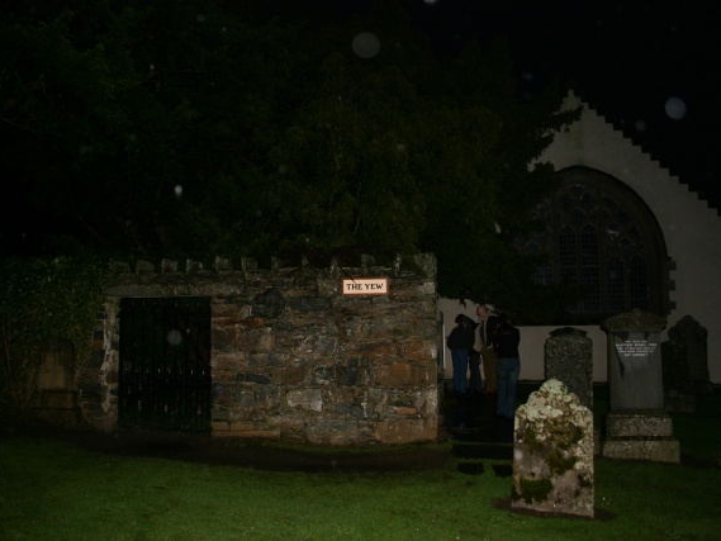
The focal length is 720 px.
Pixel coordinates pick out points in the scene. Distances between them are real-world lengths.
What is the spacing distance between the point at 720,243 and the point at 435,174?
12.4 m

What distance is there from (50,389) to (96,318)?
1.30 meters

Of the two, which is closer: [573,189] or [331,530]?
[331,530]

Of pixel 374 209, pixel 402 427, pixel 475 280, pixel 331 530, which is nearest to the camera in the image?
pixel 331 530

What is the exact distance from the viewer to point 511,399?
42.4 ft

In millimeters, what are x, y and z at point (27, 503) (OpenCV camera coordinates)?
(-3272, 2289, 7108)

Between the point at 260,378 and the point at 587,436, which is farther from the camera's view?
the point at 260,378

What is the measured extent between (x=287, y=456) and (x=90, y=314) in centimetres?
402

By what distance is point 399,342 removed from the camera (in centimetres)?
1017

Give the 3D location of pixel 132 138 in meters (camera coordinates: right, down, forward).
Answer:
(-4.41, -2.55, 13.99)

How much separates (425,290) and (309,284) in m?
1.66

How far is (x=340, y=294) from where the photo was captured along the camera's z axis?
10.3 meters

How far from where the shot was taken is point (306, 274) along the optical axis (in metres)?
10.4

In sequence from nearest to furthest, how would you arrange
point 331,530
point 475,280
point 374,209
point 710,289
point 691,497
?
1. point 331,530
2. point 691,497
3. point 374,209
4. point 475,280
5. point 710,289

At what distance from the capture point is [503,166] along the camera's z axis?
1901 centimetres

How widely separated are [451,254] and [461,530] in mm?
9680

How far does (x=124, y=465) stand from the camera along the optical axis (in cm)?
864

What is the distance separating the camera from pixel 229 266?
10.8 meters

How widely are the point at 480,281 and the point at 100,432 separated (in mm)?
8828

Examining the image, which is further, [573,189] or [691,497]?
[573,189]

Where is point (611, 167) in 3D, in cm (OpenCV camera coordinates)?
(805, -329, 2320)

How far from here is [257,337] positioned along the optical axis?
34.6 feet

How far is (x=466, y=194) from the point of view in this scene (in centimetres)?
1479
